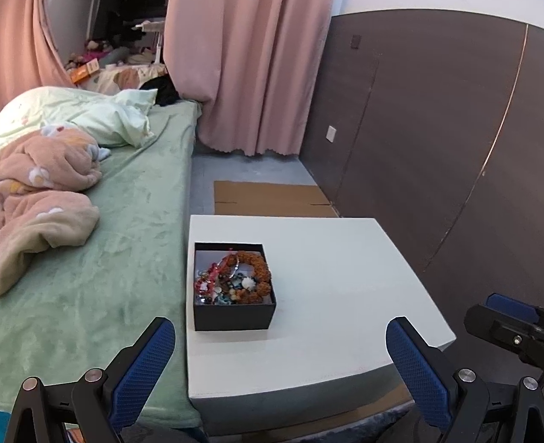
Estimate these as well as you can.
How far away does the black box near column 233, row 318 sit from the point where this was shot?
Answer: Approximately 0.32 m
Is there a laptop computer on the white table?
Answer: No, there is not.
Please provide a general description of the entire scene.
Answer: The photo shows an indoor room with a white-topped table on which a black box of small, colourful items has been placed. To the left is a bed with a green sheet, a pillow and a rumpled pinkish blanket, while pink curtains hang in the background and a dark wall stands on the right. Black gripper fingers with blue pads are visible in the foreground.
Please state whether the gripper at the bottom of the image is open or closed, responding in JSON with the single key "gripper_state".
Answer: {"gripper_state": "open"}
